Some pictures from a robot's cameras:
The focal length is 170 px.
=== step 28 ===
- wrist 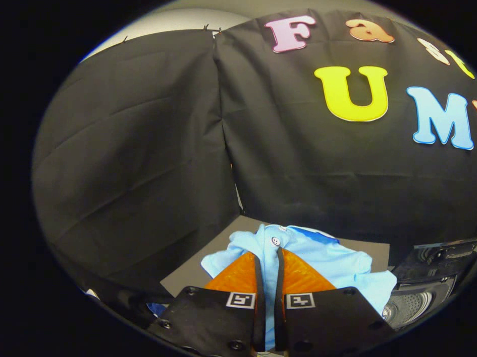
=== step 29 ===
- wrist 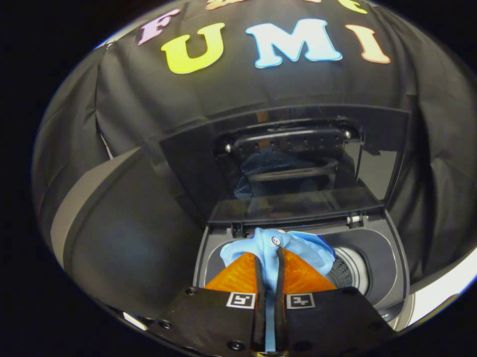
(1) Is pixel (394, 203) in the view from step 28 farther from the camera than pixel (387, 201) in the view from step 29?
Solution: yes
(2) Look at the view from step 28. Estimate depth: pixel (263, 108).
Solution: 676 mm
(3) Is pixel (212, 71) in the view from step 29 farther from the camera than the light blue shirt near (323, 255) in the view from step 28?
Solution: yes
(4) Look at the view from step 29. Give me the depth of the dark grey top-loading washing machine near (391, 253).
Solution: 153 mm
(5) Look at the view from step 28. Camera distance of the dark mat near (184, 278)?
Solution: 287 mm
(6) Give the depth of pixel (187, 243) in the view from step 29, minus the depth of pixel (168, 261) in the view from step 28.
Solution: -413 mm
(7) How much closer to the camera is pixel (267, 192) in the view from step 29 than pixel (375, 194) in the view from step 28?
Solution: 316 mm
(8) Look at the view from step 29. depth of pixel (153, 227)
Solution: 254 mm
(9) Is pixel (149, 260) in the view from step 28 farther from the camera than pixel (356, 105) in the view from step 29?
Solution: yes
